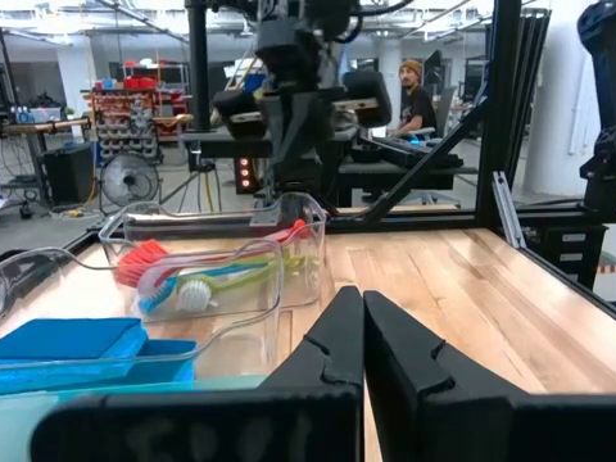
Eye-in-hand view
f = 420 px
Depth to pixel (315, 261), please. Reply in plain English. Depth: 55.2 cm.
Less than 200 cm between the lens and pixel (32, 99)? no
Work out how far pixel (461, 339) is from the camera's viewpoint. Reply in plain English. Its depth is about 43.3 cm.
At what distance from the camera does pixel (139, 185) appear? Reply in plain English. I'd estimate 377.4 cm.
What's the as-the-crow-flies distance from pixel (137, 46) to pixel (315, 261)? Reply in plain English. Around 451.6 cm.
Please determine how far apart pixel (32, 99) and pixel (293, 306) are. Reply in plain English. I'd say 495.2 cm.
